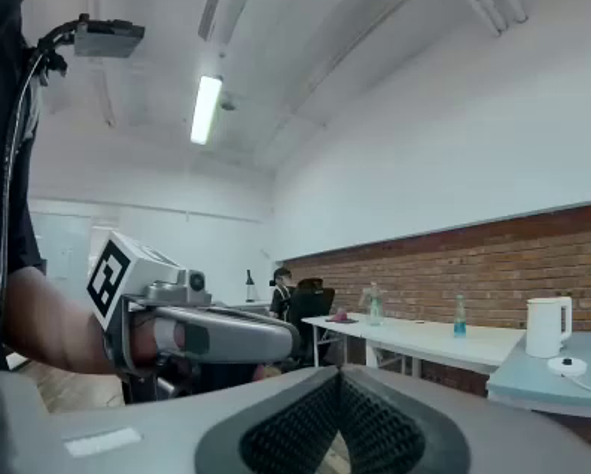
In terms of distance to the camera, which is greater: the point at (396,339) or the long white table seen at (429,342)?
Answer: point at (396,339)
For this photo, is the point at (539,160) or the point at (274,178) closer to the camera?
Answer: point at (539,160)
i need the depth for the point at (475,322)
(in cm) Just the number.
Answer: 101.2
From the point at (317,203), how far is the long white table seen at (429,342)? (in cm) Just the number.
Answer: 199.5
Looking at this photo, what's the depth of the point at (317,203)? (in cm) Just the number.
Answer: 261.9
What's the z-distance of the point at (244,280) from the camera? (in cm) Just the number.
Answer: 346.5
